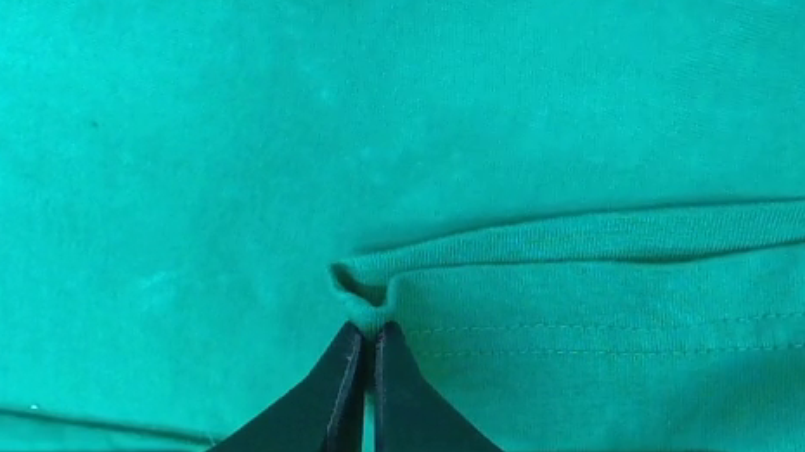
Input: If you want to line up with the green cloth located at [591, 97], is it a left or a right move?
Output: Easy: right.
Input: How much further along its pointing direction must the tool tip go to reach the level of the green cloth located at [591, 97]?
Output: Approx. 3.0 centimetres.
